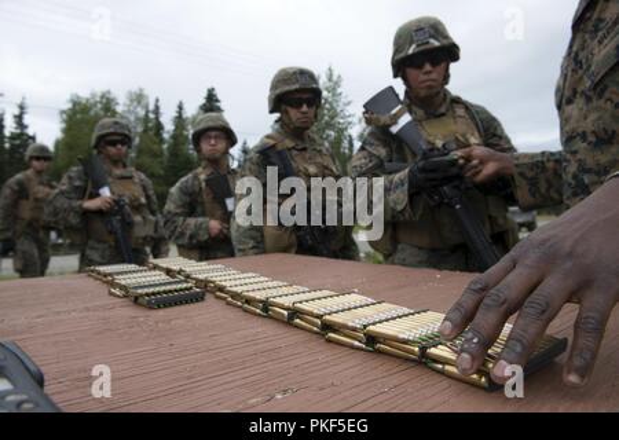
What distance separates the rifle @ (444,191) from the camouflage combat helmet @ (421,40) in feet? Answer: 2.2 ft
